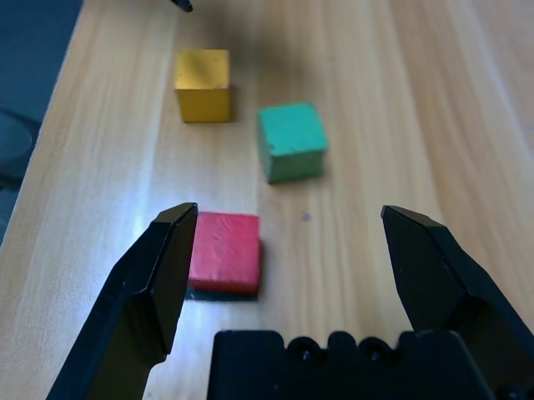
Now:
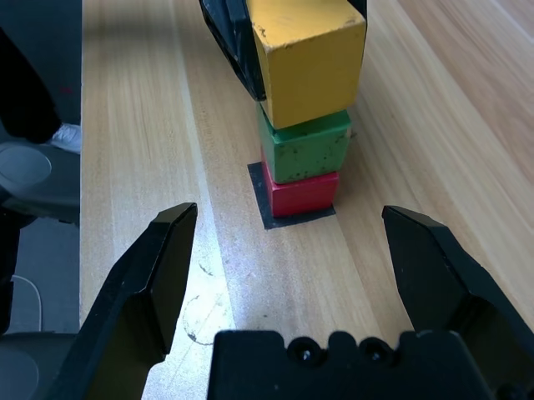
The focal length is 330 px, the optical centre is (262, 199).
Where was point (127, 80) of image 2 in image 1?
[104, 91]
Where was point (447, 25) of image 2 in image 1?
[450, 115]
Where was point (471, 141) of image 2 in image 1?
hidden
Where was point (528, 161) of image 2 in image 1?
hidden
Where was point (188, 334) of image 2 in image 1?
hidden
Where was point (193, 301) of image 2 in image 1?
hidden
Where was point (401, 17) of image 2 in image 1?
[406, 93]
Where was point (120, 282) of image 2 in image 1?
on the gripper
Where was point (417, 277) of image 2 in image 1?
on the gripper
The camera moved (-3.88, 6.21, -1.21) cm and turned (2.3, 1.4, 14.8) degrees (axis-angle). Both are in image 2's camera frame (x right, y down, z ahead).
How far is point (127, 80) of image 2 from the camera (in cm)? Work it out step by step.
Same point in image 1: (104, 91)
Lens distortion: small
Without the rotation = (104, 91) rotated by (-2.3, -1.4, -14.8) degrees = (75, 149)
Shift in y = 149 - 80 = 69 px
Pixels from centre = 149 - 199 = -50 px
Depth = (focal length * move down - pixels from centre * move ahead) / shift = (330 * 6.21 - (-50) * (-1.21)) / 69 = (2049.3 - 60.5) / 69 = 1988.8 / 69 = 28.8 cm
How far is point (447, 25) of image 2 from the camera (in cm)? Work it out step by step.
Same point in image 1: (450, 115)
Lens distortion: small
Without the rotation = (450, 115) rotated by (-2.3, -1.4, -14.8) degrees = (412, 87)
Shift in y = 87 - 25 = 62 px
Pixels from centre = 87 - 199 = -112 px
Depth = (focal length * move down - pixels from centre * move ahead) / shift = (330 * 6.21 - (-112) * (-1.21)) / 62 = (2049.3 - 135.52) / 62 = 1913.78 / 62 = 30.9 cm
